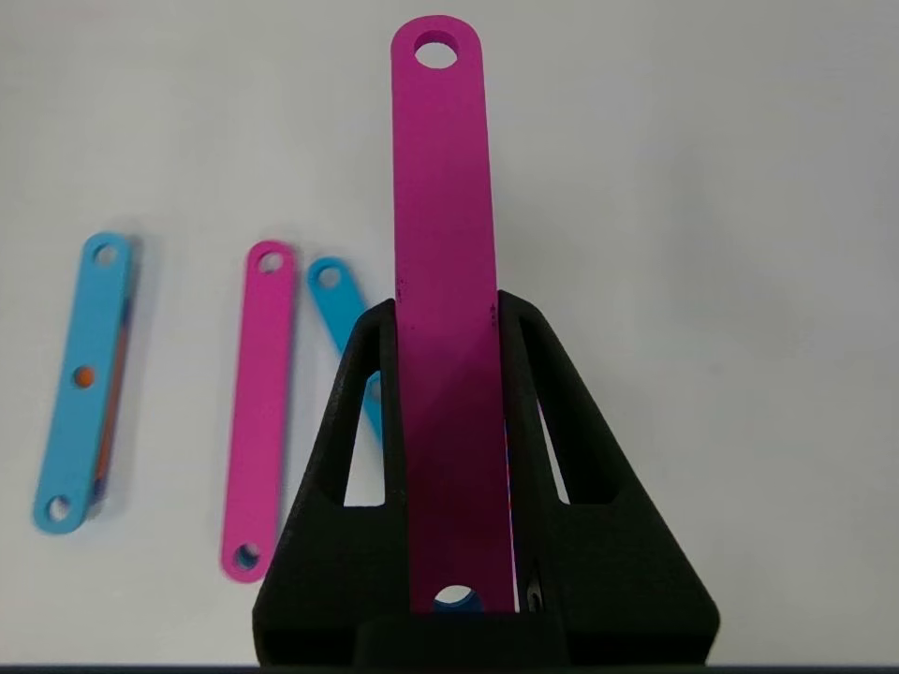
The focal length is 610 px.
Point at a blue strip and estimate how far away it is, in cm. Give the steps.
Location: (105, 274)
Edges: (57, 532), (115, 233)
Apparent span = sqrt((115 - 57)^2 + (532 - 233)^2) = 305 px
Real span ≈ 11.8 cm
Distance = focal length * real span / apparent span = 610 * 11.8 / 305 = 23.6 cm
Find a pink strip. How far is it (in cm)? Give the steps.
Location: (267, 315)
Edges: (234, 409), (285, 413)
Apparent span = sqrt((285 - 234)^2 + (413 - 409)^2) = 51 px
Real span ≈ 2.0 cm
Distance = focal length * real span / apparent span = 610 * 2.0 / 51 = 23.9 cm
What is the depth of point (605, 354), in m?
0.24
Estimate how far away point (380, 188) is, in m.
0.26
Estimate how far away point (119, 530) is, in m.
0.24
